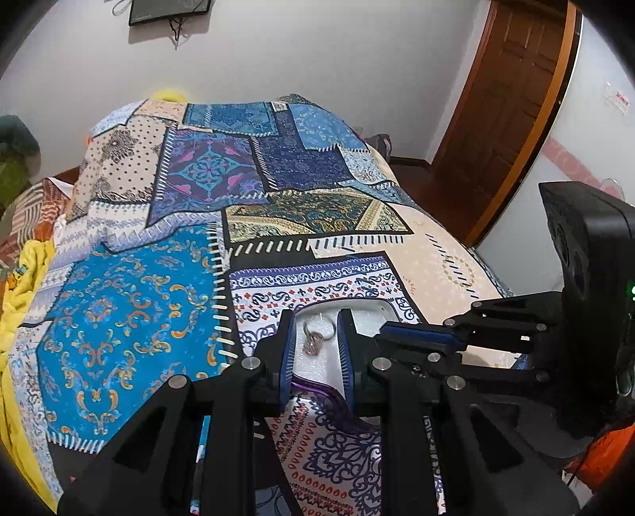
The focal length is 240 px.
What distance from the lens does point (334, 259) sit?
24.4 cm

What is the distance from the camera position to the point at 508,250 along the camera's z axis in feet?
3.052

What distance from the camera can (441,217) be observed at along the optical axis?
1.569 meters

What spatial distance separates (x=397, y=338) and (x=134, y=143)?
535 mm

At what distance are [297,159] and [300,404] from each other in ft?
1.621

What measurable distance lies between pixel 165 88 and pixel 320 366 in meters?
1.376

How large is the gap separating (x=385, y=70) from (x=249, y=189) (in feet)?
4.876

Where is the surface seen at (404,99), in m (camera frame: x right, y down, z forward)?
(0.628, -1.140, 1.439)

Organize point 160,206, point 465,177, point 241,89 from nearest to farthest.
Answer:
point 160,206
point 241,89
point 465,177

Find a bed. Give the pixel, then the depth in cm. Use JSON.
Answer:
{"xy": [131, 301], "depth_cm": 16.5}

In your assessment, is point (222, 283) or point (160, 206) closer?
point (222, 283)

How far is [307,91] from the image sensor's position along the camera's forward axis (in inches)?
46.84

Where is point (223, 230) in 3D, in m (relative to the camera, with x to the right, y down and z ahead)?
(-0.104, -0.028, 0.253)

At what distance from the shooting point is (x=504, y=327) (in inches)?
4.18

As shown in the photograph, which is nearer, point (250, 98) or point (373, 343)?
point (373, 343)

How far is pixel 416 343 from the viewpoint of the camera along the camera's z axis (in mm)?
126

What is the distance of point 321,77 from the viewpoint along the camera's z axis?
1.142 m

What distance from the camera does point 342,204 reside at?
13.14 inches
